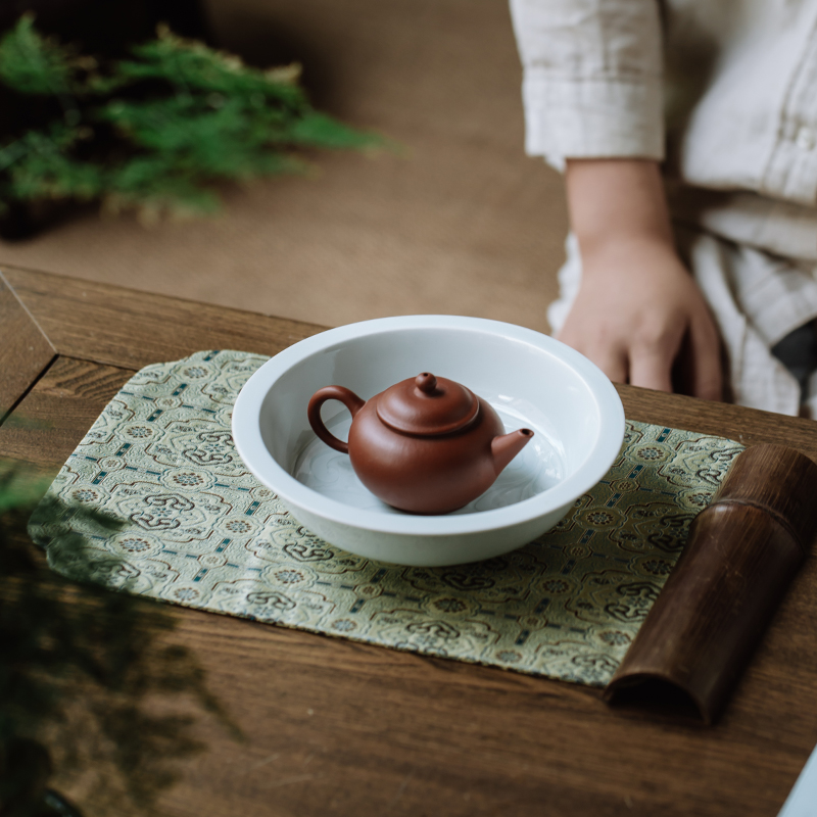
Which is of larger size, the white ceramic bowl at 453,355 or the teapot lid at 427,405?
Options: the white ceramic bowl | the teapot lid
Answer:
the white ceramic bowl
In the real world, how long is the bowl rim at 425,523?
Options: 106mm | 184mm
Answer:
184mm
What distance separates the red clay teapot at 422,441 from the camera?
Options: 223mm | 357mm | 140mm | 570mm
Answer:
570mm
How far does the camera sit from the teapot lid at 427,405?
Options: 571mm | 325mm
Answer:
571mm
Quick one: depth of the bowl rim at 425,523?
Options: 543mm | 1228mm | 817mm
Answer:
543mm
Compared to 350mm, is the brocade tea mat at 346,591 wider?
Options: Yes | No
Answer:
No
